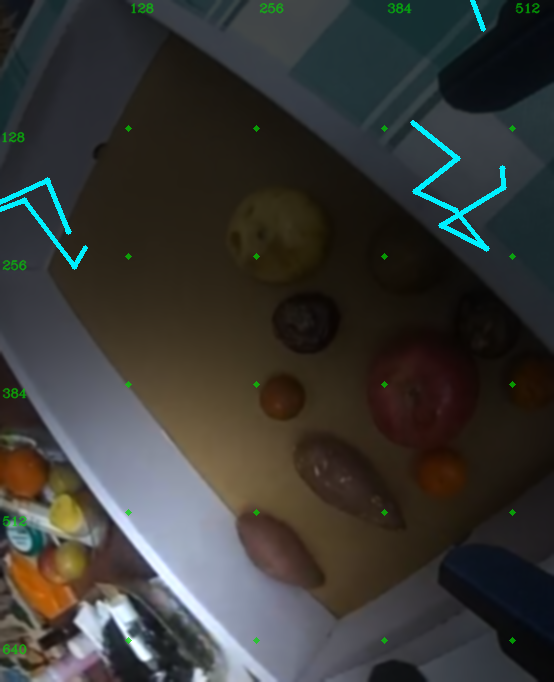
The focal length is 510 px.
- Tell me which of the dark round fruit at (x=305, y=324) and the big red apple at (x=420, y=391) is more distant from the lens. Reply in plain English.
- From the camera's viewpoint, the farther of the dark round fruit at (x=305, y=324) and the big red apple at (x=420, y=391) is the dark round fruit.
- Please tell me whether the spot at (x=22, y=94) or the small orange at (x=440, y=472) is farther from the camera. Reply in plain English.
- Of the spot at (x=22, y=94) and the small orange at (x=440, y=472), the one farther from the camera is the spot at (x=22, y=94).
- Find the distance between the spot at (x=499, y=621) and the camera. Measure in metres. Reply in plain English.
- The estimated depth of the spot at (x=499, y=621) from the camera is 0.08 metres.
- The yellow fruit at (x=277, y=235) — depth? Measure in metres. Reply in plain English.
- The yellow fruit at (x=277, y=235) appears at a camera distance of 0.30 metres.
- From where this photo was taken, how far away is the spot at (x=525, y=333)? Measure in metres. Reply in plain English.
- The spot at (x=525, y=333) appears at a camera distance of 0.29 metres.
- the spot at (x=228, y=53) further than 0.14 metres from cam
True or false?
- true
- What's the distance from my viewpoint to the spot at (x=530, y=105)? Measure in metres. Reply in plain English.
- The camera is separated from the spot at (x=530, y=105) by 0.26 metres.
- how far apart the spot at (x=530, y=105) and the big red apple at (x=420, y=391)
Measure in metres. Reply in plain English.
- The vector from the spot at (x=530, y=105) to the big red apple at (x=420, y=391) has a length of 0.19 metres.
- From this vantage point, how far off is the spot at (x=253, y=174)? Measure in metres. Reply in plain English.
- The spot at (x=253, y=174) sits 0.36 metres from the camera.
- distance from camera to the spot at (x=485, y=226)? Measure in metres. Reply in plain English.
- In camera coordinates, the spot at (x=485, y=226) has a depth of 0.29 metres.
